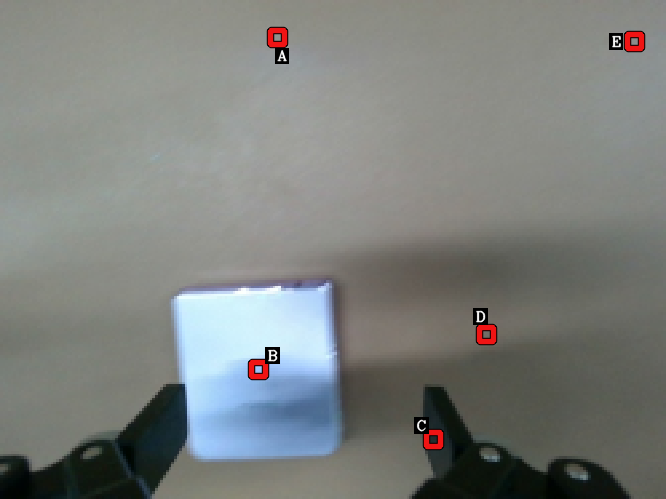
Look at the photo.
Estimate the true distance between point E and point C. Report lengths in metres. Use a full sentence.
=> Point E and point C are 0.192 m apart.
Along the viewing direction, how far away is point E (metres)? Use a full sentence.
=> The scene depth at point E is 0.178 m.
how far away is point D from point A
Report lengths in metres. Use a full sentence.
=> The vector from point A to point D has a length of 0.175 m.
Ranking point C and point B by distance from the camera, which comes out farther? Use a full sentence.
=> Comparing point C with point B, the object at greater depth is point B.
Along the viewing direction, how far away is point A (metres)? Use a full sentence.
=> The camera is separated from point A by 0.191 m.
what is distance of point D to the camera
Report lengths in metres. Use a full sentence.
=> The distance between the lens and point D is 0.196 m.
